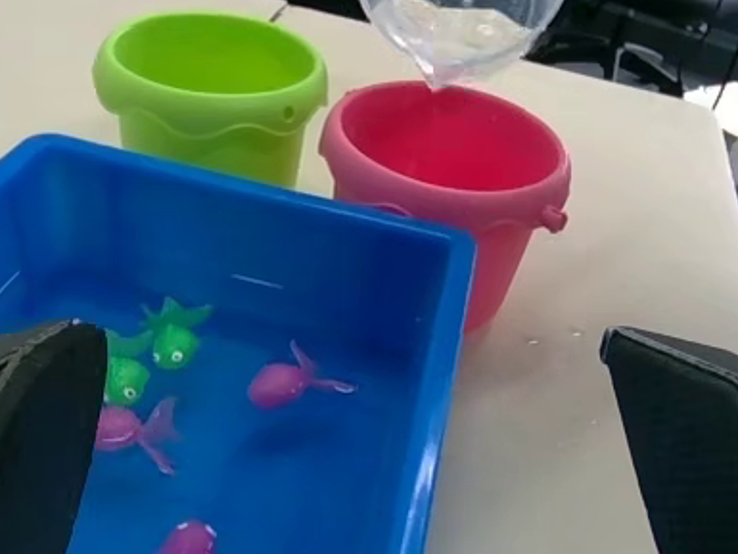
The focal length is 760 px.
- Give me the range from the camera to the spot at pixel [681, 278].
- The range from the camera to the spot at pixel [681, 278] is 0.457 metres.
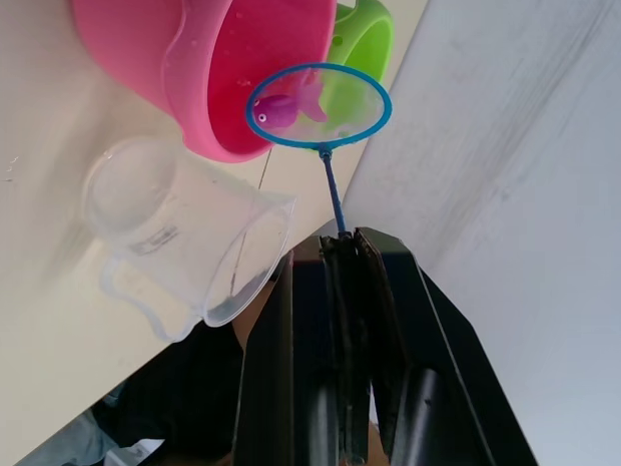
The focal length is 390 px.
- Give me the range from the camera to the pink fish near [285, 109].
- The range from the camera to the pink fish near [285, 109] is 0.205 metres.
